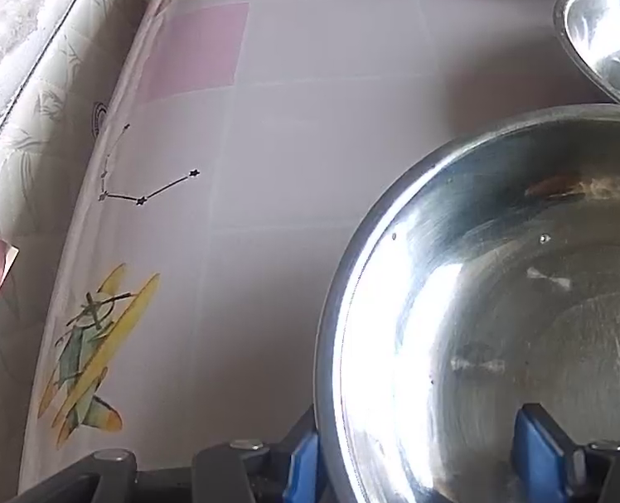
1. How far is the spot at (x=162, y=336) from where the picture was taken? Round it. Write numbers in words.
twenty-one centimetres
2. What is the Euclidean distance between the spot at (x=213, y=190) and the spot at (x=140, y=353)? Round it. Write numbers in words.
eight centimetres
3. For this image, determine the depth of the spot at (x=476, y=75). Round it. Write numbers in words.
twenty-nine centimetres
